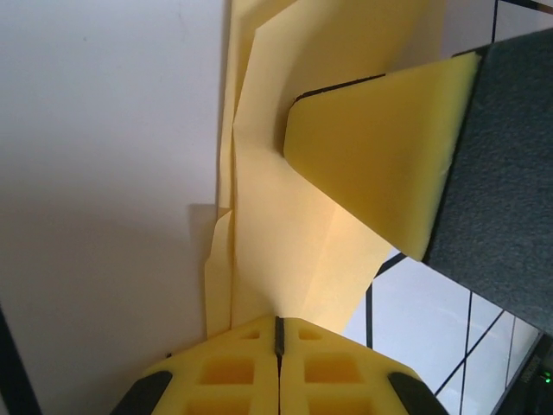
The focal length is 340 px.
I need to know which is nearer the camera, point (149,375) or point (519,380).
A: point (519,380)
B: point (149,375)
B: point (149,375)
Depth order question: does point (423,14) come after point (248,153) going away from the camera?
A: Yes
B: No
A: Yes
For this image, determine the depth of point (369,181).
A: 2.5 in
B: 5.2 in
A: 2.5 in
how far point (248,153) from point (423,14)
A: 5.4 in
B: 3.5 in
B: 3.5 in
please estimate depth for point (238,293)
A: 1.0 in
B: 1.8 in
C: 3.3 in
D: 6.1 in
C: 3.3 in
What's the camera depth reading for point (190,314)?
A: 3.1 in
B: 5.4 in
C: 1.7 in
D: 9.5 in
A: 3.1 in
